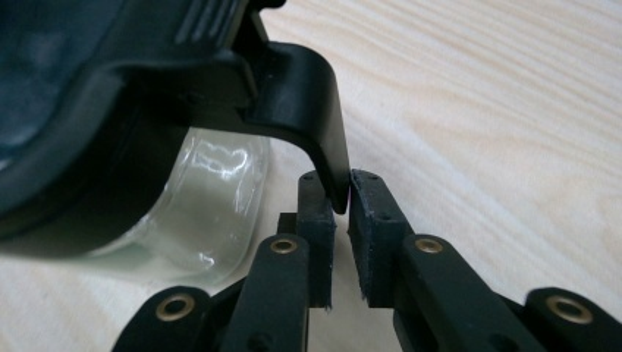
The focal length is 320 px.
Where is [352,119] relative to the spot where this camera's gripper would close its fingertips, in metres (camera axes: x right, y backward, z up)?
(0.010, -0.028, 0.031)

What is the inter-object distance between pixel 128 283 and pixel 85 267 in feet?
0.062

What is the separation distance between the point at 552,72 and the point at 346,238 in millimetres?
128

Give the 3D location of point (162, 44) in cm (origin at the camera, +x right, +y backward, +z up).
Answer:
(-1.9, -4.2, 1.7)

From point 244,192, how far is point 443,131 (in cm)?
8.8

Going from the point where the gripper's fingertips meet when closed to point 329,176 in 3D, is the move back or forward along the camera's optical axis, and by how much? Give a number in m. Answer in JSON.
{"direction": "back", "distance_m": 0.037}

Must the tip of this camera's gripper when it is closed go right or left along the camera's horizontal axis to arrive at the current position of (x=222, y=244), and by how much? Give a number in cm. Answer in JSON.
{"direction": "left", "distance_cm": 3.7}

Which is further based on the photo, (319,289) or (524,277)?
(524,277)

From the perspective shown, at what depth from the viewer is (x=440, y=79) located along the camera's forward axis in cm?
14.8

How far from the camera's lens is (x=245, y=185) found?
12.9 cm

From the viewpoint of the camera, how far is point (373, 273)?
0.076 m

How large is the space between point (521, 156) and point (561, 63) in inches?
2.25

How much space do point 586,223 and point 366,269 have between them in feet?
0.319

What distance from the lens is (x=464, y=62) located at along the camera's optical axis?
0.496 ft

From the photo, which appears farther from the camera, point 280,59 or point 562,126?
point 562,126

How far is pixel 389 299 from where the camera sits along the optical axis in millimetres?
78

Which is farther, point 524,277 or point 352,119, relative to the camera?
point 352,119

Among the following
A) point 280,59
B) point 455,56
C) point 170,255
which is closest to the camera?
point 280,59

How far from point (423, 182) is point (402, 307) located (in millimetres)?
66

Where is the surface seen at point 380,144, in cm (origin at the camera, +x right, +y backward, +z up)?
(3.0, -13.5, 1.3)

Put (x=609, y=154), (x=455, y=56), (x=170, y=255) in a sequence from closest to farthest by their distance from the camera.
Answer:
1. (x=170, y=255)
2. (x=609, y=154)
3. (x=455, y=56)

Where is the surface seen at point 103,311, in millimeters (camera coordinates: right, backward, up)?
(-74, -113, -49)

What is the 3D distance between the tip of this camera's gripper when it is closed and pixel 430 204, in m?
0.040

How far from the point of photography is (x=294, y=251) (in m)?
0.068

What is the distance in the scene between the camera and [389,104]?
143mm

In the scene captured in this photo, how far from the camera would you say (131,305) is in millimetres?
113

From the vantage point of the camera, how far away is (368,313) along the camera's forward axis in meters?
0.109
